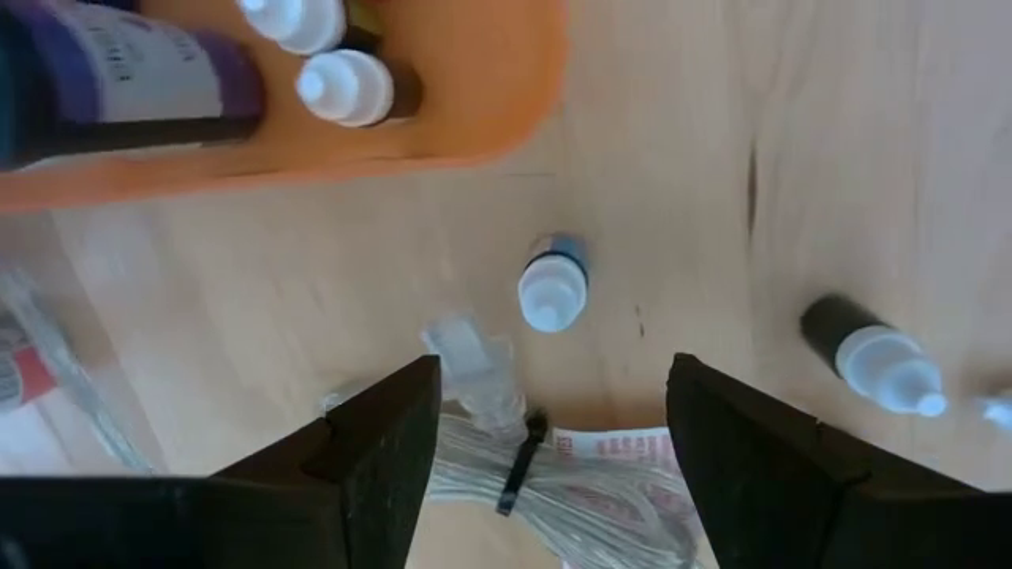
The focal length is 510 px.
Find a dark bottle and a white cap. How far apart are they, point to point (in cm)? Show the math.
Dark bottle: at (873, 354), depth: about 12.9 cm
White cap: at (554, 291), depth: about 12.2 cm
Difference in the image plane: about 8.3 cm
Depth difference = 12.9 - 12.2 = 0.7 cm
Straight-line distance = sqrt(difference in the image plane^2 + depth difference^2) = sqrt(8.3^2 + 0.7^2) = 8.3 cm
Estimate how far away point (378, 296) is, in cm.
17.6
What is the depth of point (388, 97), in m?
0.128
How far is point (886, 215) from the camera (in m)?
0.147
